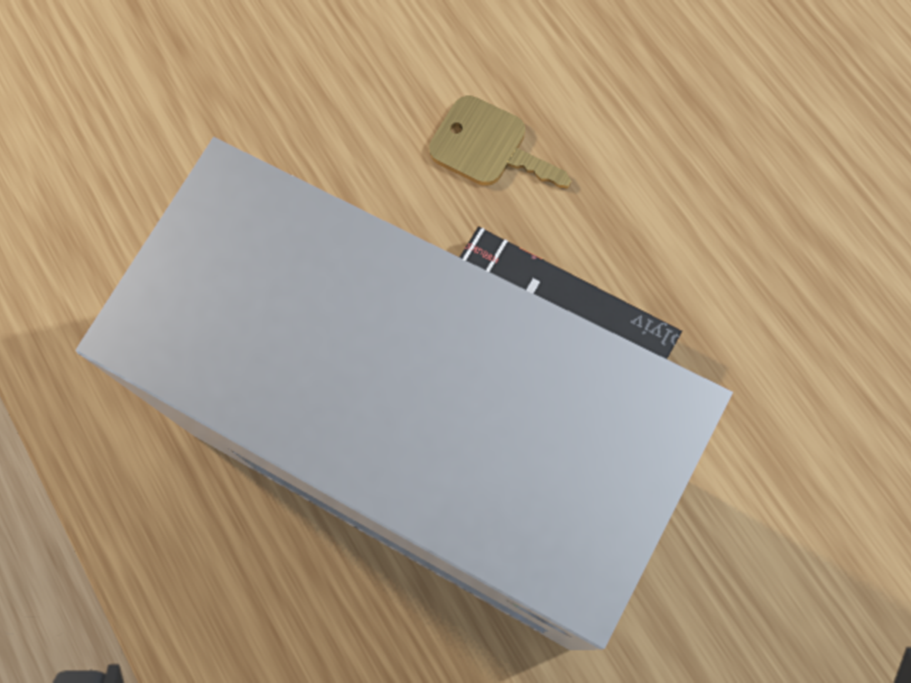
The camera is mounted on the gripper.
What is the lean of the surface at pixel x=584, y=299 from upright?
Around 90°.
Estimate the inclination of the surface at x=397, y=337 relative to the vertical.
Around 90°.
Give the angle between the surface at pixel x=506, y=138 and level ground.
Around 0°.
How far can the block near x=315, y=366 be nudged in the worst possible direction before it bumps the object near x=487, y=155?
Around 5.3 centimeters.
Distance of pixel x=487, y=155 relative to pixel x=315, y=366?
Around 13.3 centimeters.
